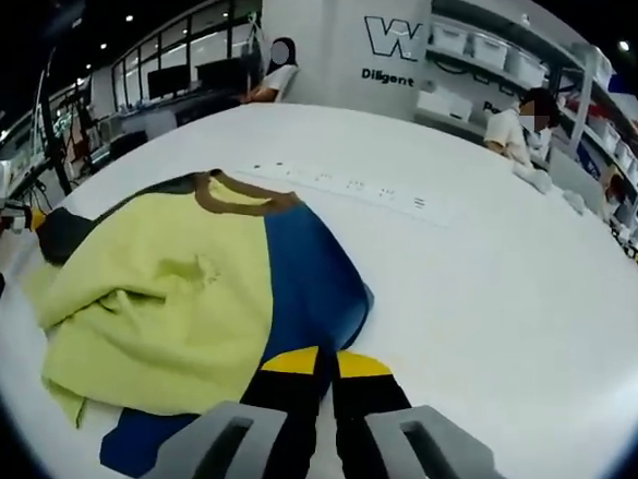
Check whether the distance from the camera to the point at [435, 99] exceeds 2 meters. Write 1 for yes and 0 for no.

0

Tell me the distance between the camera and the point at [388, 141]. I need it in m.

0.460

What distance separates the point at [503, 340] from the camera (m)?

0.128

